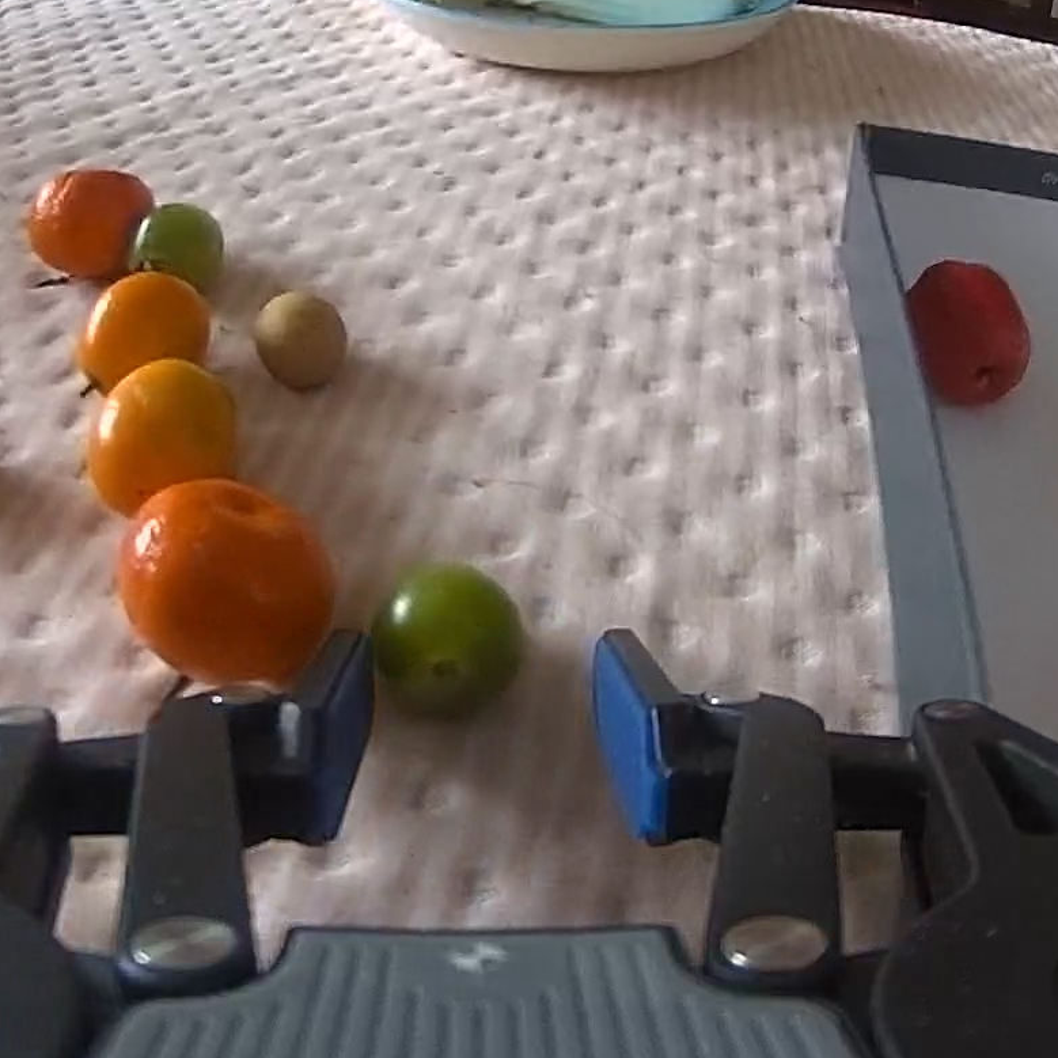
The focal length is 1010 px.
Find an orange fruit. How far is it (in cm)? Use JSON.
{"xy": [228, 587], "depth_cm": 16.4}
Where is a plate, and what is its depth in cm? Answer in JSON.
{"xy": [522, 41], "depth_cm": 37.8}
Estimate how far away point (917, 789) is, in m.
0.081
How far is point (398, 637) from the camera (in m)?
0.167
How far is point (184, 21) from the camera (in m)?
0.476
